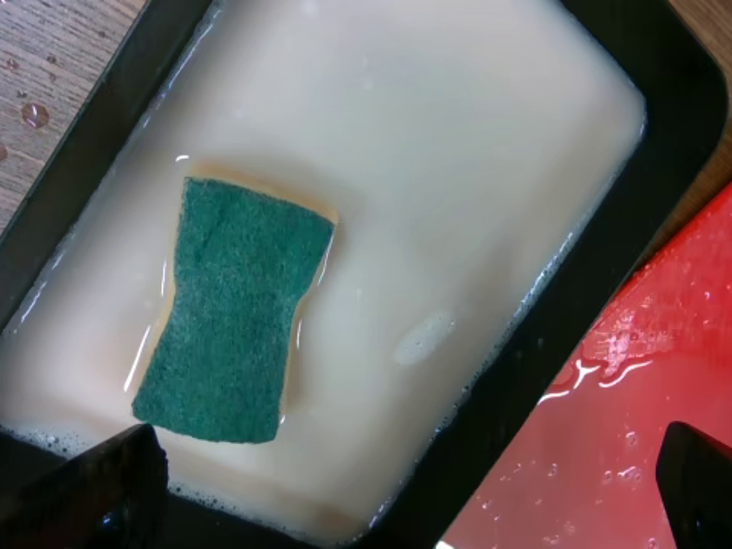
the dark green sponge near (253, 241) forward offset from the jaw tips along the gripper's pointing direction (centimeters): 8.4
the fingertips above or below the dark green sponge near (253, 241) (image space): below
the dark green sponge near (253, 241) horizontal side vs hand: left
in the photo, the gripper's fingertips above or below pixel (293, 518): above
